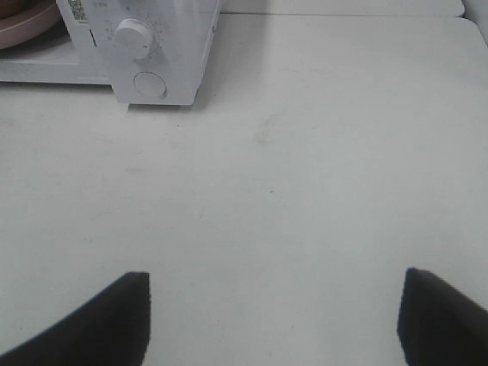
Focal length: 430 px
Input: what's the forward distance to the dial at pixel (132, 37) from the fingertips along the gripper's pointing direction
Output: Roughly 0.357m ahead of the tips.
Input: Up or down, and how much, to bring the fingers in line with the dial at pixel (132, 37) in the wrist camera picture?
Output: Shift 0.060m up to line up.
Input: Should the end effector go left or right so it's aligned with the dial at pixel (132, 37)?
Output: Easy: left.
